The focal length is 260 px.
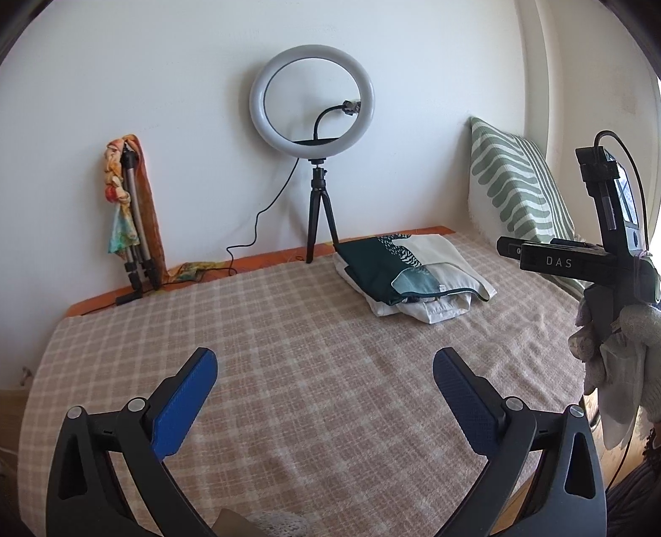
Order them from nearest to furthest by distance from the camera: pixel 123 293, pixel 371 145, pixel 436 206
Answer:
pixel 123 293
pixel 371 145
pixel 436 206

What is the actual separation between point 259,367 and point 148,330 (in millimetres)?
214

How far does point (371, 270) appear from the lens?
40.2cm

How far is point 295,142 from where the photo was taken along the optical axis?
462 mm

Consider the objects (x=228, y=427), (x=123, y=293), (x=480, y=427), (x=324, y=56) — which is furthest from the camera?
(x=123, y=293)

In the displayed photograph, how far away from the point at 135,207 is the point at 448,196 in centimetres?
85.0

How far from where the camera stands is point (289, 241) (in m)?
0.60

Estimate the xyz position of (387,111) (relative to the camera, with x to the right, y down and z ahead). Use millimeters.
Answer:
(141, -386, 540)

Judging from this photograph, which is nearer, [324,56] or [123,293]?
[324,56]

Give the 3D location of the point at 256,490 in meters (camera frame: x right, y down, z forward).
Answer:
(-0.068, 0.207, 0.167)

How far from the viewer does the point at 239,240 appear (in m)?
0.55

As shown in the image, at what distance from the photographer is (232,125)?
42.2cm

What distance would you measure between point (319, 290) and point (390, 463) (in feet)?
1.01

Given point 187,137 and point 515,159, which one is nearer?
point 187,137

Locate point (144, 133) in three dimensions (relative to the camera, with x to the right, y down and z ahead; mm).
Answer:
(-350, -259, 346)

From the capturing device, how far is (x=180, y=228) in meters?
0.47

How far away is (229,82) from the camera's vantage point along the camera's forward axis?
0.38 meters

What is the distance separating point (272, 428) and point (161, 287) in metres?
0.38

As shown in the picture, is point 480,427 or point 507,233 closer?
point 480,427

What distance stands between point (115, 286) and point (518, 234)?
1.08 metres

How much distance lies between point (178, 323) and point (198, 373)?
34.7 centimetres

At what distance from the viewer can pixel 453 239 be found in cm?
67.5

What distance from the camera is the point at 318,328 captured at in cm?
37.0
